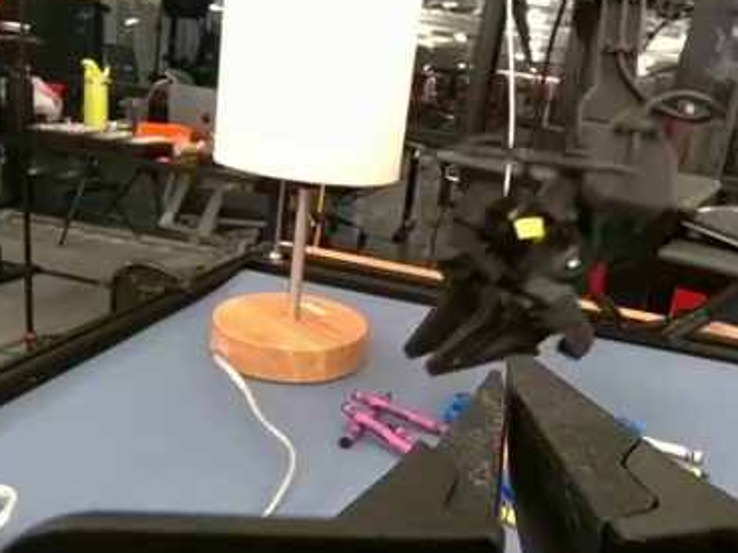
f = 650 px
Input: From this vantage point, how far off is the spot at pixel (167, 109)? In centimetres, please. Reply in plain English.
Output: The spot at pixel (167, 109) has a depth from the camera of 249.4 cm.
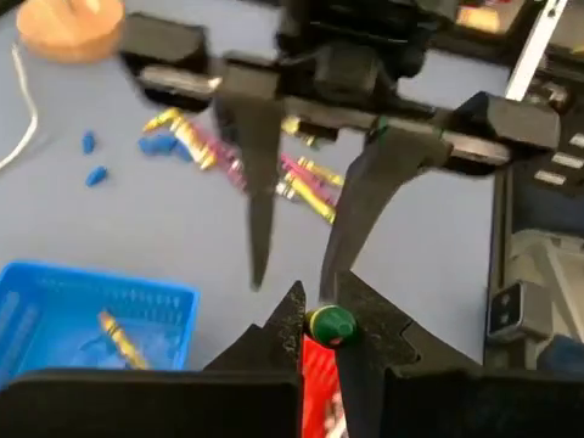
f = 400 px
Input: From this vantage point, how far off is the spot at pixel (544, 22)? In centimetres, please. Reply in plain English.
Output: The spot at pixel (544, 22) has a depth from the camera of 53.0 cm.
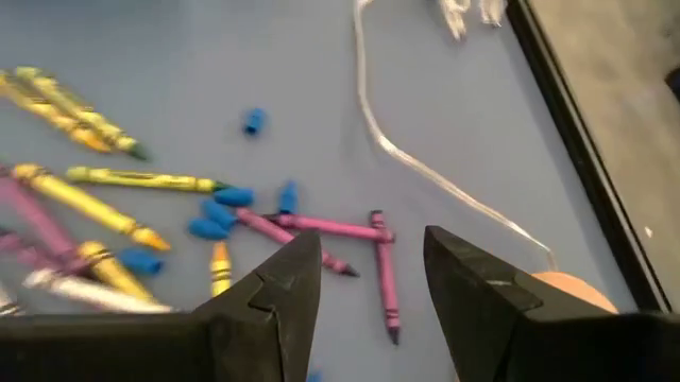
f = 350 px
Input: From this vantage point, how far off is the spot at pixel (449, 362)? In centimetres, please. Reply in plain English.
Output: The spot at pixel (449, 362) has a depth from the camera of 23.6 cm.
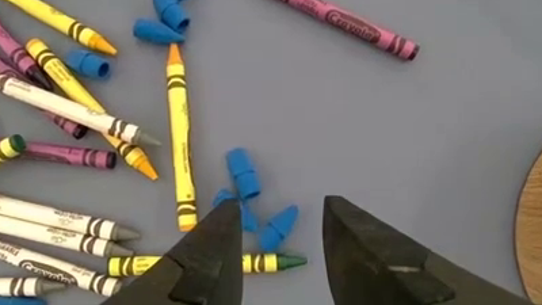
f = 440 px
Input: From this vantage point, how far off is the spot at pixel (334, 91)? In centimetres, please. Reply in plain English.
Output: The spot at pixel (334, 91) has a depth from the camera of 21.9 cm.
